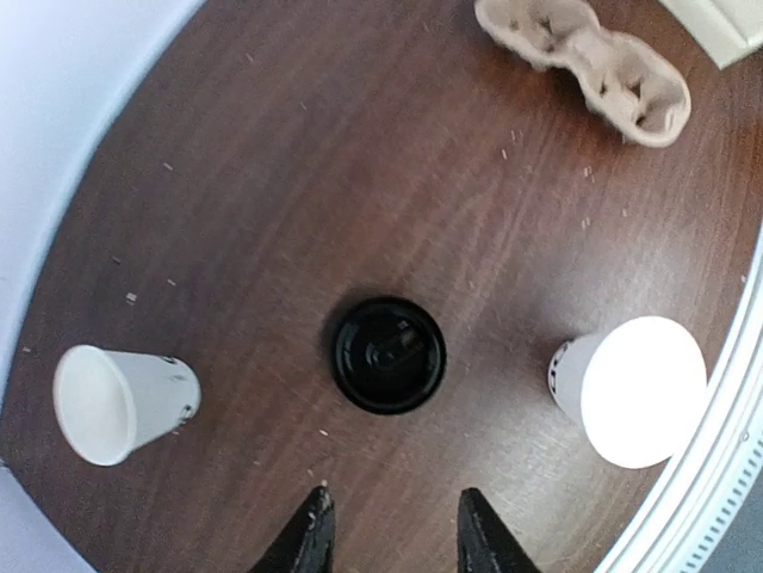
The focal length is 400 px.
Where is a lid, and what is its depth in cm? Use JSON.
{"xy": [388, 351], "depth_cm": 30.8}
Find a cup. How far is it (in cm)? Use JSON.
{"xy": [628, 382], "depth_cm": 19.8}
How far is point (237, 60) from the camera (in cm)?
36.0
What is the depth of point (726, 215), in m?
0.298
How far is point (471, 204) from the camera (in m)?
0.324
